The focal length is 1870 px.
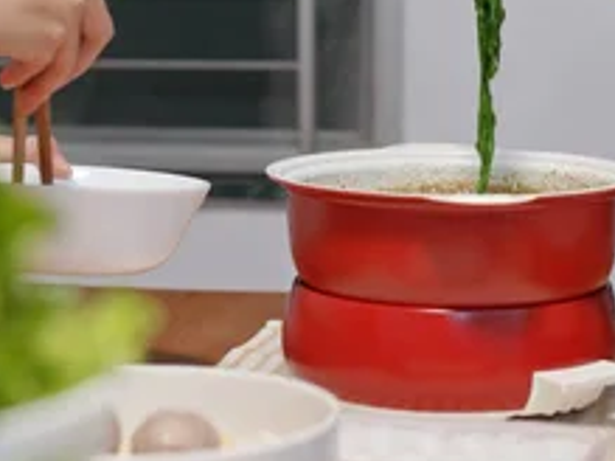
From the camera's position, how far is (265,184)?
301 cm

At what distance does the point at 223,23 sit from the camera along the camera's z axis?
315 centimetres

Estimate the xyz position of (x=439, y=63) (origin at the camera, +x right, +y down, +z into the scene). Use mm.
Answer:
(204, -258, 2883)

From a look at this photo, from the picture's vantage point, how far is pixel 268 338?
1663 millimetres

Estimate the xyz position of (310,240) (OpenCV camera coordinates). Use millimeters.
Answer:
(2, 8, 1447)

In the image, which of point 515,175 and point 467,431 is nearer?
point 467,431

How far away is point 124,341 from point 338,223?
0.86 metres

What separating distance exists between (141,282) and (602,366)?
1648mm

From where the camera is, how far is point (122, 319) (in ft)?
1.85

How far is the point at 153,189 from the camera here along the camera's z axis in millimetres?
1409

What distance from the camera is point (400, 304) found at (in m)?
1.40

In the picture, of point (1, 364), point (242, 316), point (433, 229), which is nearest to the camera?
point (1, 364)

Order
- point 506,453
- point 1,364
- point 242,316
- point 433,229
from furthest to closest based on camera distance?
point 242,316 > point 433,229 > point 506,453 > point 1,364

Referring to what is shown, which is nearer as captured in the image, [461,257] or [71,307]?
[71,307]

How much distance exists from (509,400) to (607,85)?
1.54 meters

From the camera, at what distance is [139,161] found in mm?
3150

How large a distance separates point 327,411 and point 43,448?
461 mm

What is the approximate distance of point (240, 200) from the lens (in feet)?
9.93

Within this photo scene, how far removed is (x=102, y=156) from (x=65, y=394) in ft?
8.69

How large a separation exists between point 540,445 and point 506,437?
31mm

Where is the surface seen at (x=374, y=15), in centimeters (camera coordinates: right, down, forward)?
(11, -34, 295)

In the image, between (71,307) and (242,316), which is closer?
(71,307)

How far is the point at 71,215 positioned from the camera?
4.60 ft
